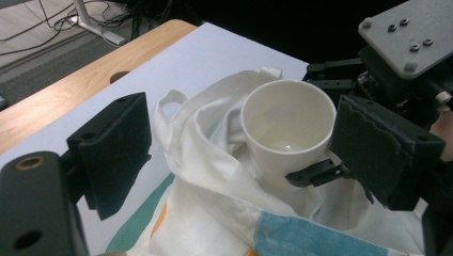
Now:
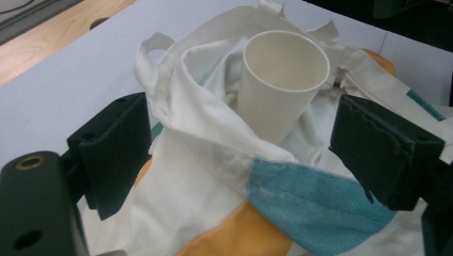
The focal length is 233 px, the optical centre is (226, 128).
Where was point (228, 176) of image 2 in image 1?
[235, 226]
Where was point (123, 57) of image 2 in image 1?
hidden
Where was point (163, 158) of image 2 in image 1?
[176, 208]
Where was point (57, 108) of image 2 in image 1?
hidden
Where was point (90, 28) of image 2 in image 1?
[110, 81]
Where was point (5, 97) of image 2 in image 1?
[34, 146]
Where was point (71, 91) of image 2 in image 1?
hidden
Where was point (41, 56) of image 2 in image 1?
[65, 105]
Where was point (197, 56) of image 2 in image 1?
[207, 113]
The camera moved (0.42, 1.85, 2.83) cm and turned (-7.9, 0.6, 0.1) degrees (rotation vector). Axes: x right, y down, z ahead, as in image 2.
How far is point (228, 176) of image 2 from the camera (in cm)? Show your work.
Same point in image 1: (235, 226)
Lens distortion: small
Corrected for the turn = (235, 226) rotated by (7.9, -0.6, -0.1) degrees = (232, 190)
Disparity in y = 190 − 176 = 14 px
Pixels from centre = 190 − 128 = 62 px
Depth = (focal length × move down − pixels from centre × move ahead) ÷ disparity = (233 × 1.85 − 62 × 2.83) ÷ 14 = (431.05 − 175.46) ÷ 14 = 255.59 ÷ 14 = 18.3 cm
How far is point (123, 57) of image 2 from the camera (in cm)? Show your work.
Same point in image 1: hidden, so can't triangulate
Depth ≈ 32.2 cm
